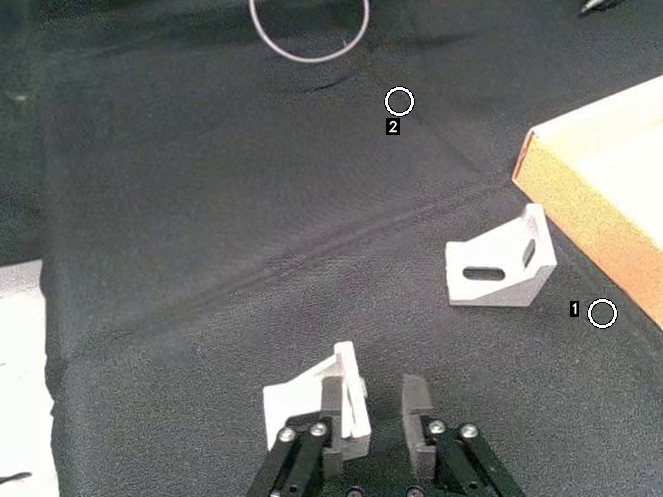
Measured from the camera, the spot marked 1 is 226 mm away.
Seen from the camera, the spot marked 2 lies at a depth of 327 mm.
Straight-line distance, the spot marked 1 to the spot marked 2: 191 mm.
